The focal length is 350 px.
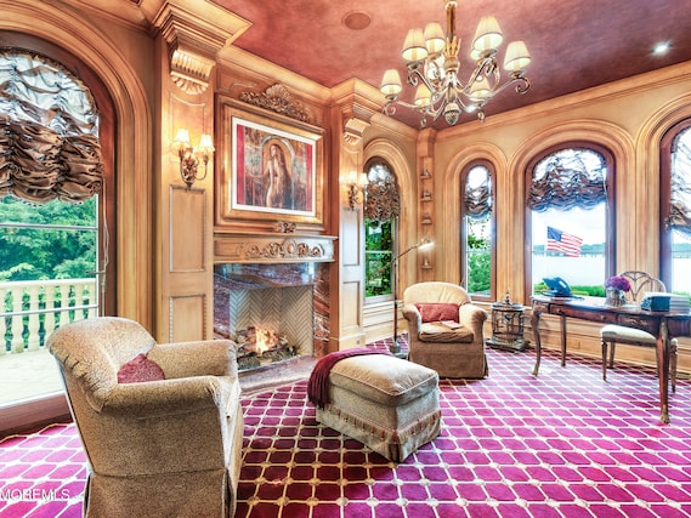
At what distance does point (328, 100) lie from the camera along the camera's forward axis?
453cm

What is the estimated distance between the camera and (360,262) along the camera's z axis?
482 cm

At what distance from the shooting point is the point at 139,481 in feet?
5.37

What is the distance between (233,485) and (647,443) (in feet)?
9.21

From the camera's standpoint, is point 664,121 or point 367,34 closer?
point 367,34

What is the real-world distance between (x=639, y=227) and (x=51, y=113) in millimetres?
6112

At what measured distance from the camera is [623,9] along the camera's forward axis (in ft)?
10.0

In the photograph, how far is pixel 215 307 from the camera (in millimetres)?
3561

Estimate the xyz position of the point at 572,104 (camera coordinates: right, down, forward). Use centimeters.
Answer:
(305, -207, 479)

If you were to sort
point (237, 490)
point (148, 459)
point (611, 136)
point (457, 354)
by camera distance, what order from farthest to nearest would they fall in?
point (611, 136), point (457, 354), point (237, 490), point (148, 459)

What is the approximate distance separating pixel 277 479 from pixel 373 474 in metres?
0.58

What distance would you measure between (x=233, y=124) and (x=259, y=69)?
0.74m

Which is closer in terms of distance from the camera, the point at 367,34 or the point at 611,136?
the point at 367,34

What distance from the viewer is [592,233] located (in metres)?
4.81

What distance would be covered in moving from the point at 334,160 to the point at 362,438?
3264 millimetres

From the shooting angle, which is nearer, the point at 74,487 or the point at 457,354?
the point at 74,487

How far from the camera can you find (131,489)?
1632 mm

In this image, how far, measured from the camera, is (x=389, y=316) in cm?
563

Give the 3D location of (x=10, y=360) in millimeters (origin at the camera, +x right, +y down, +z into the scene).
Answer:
(-2590, 788, 2685)

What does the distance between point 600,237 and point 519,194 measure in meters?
1.18

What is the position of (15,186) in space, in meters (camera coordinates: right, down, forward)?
(-2.40, -0.53, 2.52)

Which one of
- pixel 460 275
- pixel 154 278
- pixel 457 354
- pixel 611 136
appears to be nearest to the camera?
pixel 154 278

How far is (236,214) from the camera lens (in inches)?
143
